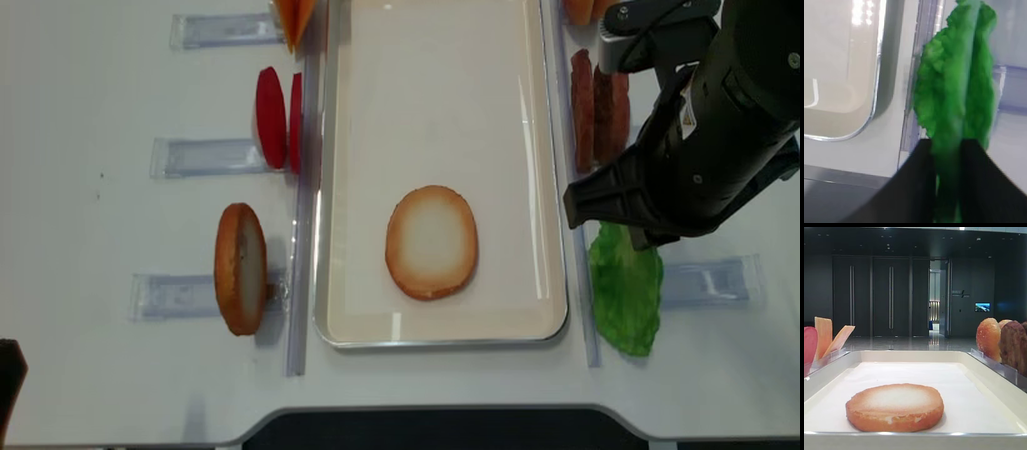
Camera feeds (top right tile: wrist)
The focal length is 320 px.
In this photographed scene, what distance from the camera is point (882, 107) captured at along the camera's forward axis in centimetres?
24.0

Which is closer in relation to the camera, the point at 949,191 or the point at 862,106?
the point at 949,191

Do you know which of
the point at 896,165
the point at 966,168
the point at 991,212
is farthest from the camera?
the point at 896,165

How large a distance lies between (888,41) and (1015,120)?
10.8cm

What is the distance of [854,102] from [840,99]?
10 mm

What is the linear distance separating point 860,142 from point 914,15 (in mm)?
104

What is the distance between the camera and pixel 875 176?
269mm

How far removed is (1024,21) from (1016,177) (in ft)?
0.39

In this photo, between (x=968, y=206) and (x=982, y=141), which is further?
(x=982, y=141)

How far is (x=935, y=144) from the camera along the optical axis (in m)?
0.11

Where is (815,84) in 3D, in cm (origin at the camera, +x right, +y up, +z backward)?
(-7.1, 1.9, -23.8)

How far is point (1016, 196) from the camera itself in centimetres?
7.8

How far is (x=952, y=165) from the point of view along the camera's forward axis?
10.9cm

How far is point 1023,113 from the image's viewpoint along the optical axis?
0.23 metres

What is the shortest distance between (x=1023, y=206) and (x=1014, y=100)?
0.16 metres

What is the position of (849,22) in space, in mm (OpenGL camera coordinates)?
(-44, 60, -220)

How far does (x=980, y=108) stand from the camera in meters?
0.13

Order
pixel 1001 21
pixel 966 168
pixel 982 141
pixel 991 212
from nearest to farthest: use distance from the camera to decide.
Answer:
pixel 991 212
pixel 966 168
pixel 982 141
pixel 1001 21

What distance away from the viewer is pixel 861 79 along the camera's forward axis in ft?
0.76

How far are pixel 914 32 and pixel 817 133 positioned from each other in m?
0.10

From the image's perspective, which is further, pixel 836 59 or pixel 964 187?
pixel 836 59

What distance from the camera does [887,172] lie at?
0.26 meters

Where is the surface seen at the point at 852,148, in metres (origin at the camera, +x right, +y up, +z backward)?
(-0.048, -0.028, -0.255)
